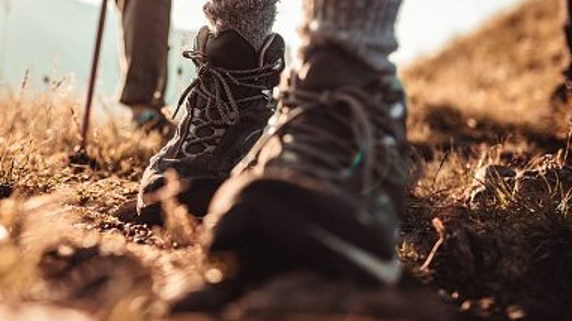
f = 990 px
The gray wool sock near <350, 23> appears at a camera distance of 900 mm.
